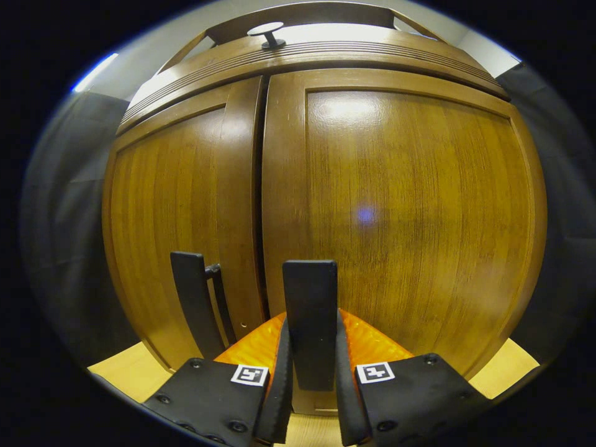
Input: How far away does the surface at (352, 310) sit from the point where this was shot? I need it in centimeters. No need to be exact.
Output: around 15 centimetres
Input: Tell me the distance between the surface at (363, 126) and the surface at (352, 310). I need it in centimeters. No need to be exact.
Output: around 17 centimetres
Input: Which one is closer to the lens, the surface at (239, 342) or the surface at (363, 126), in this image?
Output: the surface at (239, 342)
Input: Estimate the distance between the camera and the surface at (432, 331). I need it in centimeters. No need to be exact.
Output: around 13 centimetres
